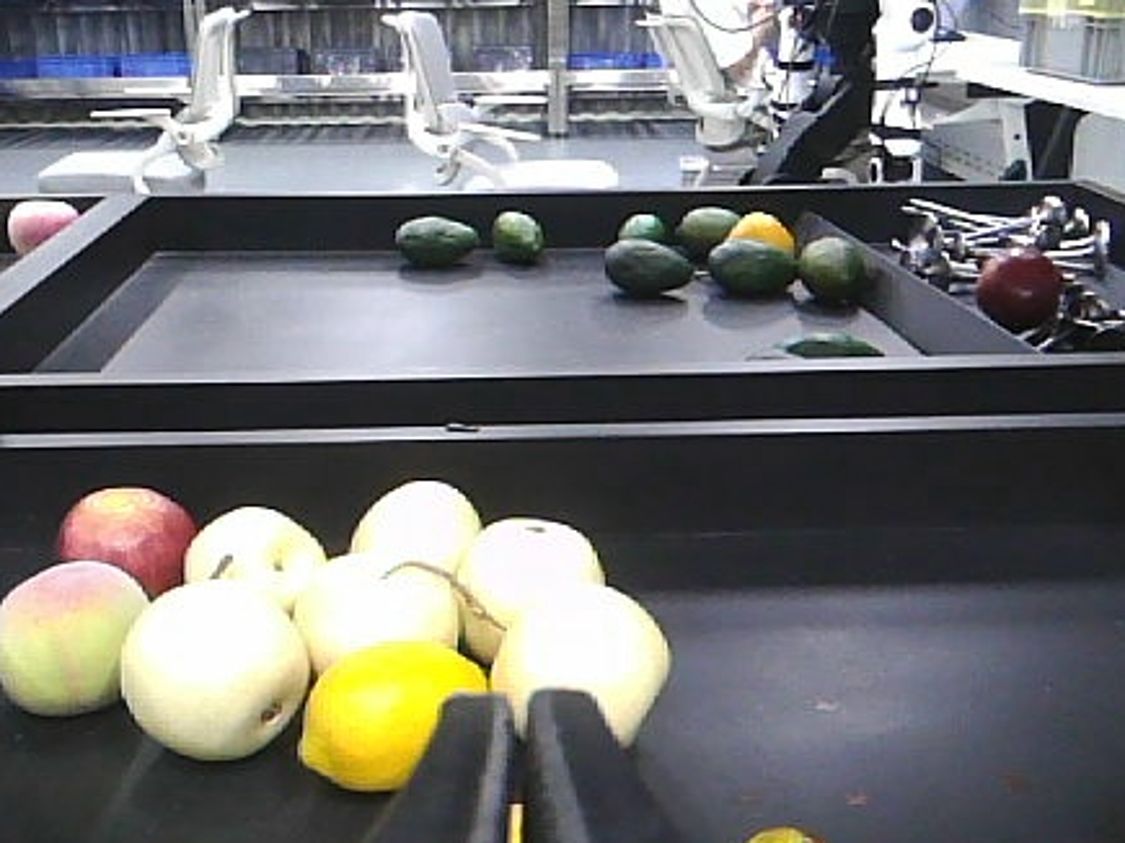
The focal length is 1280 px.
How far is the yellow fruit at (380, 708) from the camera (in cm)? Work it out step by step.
Real size ~ 7.6 cm
Endpoints: (325, 774), (435, 644)
Apparent size = sqrt((435 - 325)**2 + (774 - 644)**2) = 170 px
Distance from the camera = focal length * real size / apparent size = 1280 * 7.6 / 170 = 57.2 cm
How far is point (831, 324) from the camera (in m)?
1.290
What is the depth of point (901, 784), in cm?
59.0
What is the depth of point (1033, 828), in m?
0.561
